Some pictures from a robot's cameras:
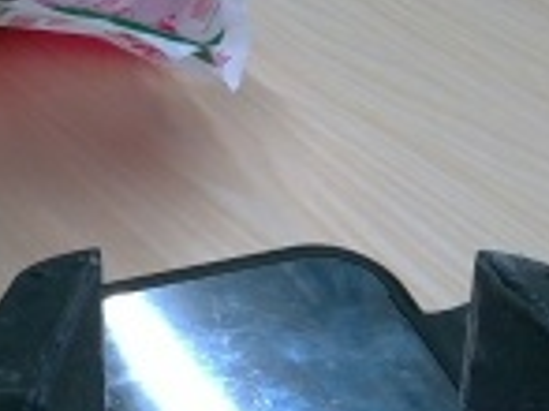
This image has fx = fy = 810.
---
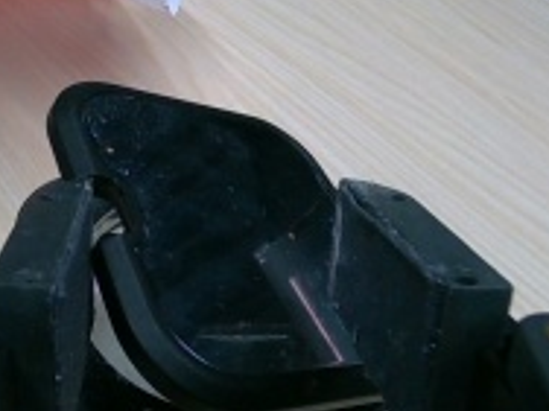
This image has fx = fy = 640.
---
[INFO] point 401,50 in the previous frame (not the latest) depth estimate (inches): 16.7
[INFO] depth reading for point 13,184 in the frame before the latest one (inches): 11.8
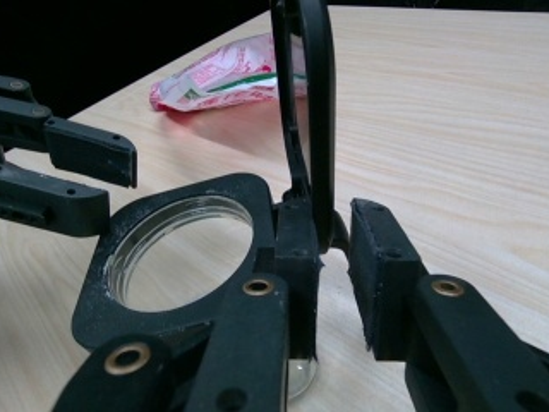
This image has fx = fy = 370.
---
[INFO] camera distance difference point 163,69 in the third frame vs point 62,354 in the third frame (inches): 12.4
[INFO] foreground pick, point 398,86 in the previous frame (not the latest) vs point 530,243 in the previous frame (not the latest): point 530,243 in the previous frame (not the latest)
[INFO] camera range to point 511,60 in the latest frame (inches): 13.5
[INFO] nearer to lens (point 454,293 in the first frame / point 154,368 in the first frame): point 154,368 in the first frame
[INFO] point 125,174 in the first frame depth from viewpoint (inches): 12.4
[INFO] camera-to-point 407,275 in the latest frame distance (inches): 2.9
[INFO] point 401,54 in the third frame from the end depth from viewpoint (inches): 16.5
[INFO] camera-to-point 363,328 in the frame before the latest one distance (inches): 3.7
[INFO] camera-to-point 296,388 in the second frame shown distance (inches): 4.4
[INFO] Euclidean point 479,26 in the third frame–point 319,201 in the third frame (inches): 17.6
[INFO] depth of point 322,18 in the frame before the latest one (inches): 15.7
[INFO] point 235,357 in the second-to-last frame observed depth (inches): 4.3
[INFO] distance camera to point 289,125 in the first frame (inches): 14.0
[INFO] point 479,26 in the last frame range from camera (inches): 16.3
